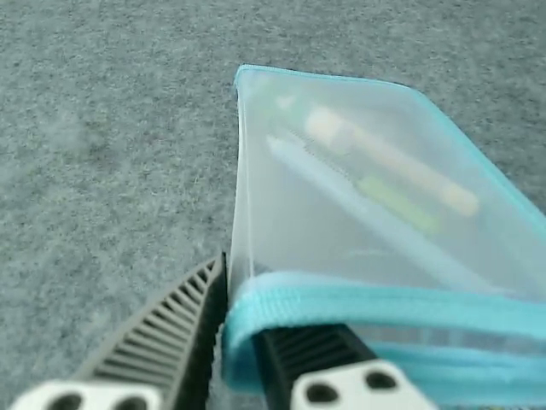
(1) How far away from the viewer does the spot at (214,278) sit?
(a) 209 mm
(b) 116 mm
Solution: (b)
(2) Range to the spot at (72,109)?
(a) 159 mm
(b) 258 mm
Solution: (b)
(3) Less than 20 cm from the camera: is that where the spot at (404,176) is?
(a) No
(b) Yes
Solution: (a)
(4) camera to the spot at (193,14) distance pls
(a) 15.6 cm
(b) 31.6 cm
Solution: (b)
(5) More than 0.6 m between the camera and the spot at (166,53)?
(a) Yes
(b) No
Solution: (b)
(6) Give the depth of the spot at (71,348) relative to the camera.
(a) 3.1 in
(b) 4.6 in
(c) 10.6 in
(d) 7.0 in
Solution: (d)
